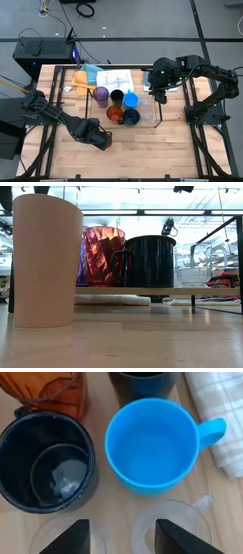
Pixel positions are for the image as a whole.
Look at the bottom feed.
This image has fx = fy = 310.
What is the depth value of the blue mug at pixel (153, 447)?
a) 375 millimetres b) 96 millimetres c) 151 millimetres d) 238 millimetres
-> a) 375 millimetres
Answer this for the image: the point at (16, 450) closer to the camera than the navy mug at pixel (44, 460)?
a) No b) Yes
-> b) Yes
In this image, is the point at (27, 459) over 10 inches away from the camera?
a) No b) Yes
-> b) Yes
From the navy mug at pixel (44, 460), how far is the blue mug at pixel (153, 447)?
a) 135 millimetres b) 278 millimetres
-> a) 135 millimetres
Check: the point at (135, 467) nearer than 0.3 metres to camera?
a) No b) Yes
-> a) No
